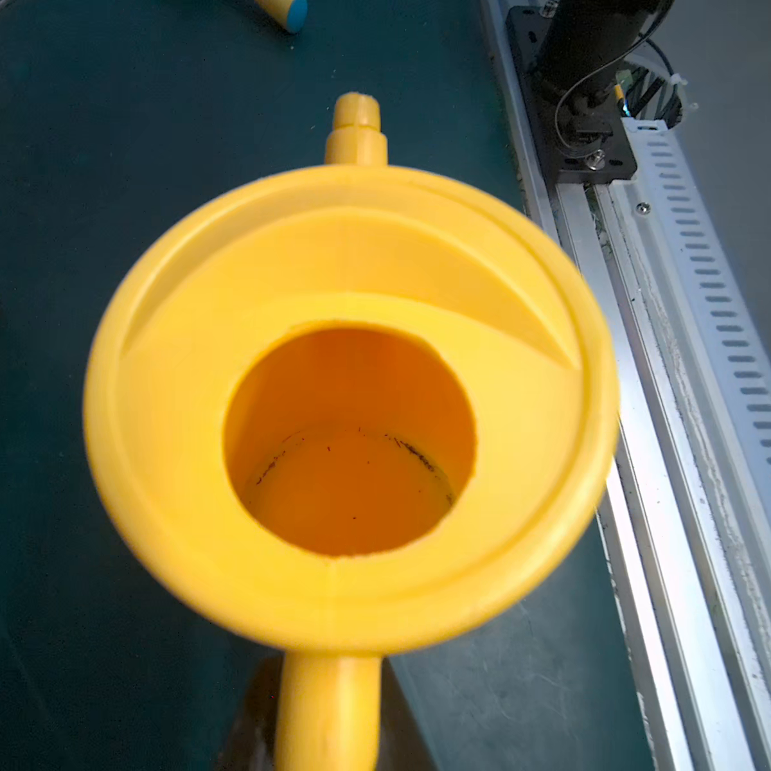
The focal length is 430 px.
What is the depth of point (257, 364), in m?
0.070
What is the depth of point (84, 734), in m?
0.191
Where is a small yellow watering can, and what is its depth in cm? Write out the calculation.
Pixel: (372, 325)
Edge pixels: (179, 597), (525, 217)
Size in pixels = sqrt((525 - 179)^2 + (597 - 217)^2) = 514 px
Real size: about 7.8 cm
Distance from the camera = focal length * real size / size in pixels = 430 * 7.8 / 514 = 6.5 cm
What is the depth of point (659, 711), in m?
0.207
